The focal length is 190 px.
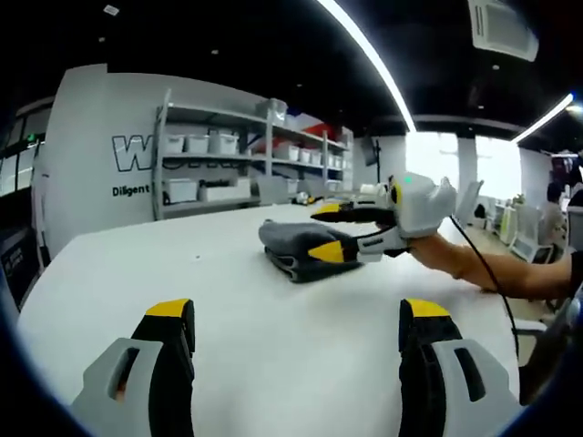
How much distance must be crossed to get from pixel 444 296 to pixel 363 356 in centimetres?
18.8

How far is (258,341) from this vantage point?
0.17m

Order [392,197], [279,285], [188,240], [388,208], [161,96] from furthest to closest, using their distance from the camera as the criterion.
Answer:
[161,96], [188,240], [279,285], [388,208], [392,197]

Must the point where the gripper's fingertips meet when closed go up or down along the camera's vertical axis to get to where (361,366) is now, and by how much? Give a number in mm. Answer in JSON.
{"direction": "down", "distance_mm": 91}

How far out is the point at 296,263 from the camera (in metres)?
0.31

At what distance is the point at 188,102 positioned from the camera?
2131 millimetres

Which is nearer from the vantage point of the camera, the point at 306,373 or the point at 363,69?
the point at 306,373

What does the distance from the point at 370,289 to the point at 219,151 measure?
2.27 meters

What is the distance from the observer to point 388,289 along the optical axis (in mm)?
273

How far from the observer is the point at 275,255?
347 millimetres

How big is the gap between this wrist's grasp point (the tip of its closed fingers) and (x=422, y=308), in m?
0.09

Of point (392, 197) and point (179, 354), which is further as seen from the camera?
point (392, 197)

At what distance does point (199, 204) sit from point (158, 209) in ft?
1.73

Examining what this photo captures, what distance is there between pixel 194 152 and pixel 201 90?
1252 millimetres

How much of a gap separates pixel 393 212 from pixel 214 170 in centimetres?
287.0

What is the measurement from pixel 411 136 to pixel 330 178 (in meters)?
3.13

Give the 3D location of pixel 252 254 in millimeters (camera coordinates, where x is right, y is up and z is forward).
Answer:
(-99, -85, 436)

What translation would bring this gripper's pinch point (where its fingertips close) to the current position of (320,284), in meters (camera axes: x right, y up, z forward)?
(0.043, -0.060, 0.181)

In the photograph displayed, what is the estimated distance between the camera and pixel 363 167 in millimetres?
5628

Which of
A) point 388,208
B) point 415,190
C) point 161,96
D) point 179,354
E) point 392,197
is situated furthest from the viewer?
point 161,96

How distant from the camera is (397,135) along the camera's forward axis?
16.919 ft

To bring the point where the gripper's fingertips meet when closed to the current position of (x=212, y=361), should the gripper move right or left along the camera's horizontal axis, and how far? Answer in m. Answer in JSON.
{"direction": "left", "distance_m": 0.078}

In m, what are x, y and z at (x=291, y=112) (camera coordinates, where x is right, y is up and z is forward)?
(-0.103, 2.319, 3.814)

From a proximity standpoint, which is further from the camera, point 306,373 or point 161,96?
point 161,96

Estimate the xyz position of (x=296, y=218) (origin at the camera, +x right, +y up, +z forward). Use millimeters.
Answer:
(4, -1, 889)

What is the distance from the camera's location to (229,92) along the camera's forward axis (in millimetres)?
2611

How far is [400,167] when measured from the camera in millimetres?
5293
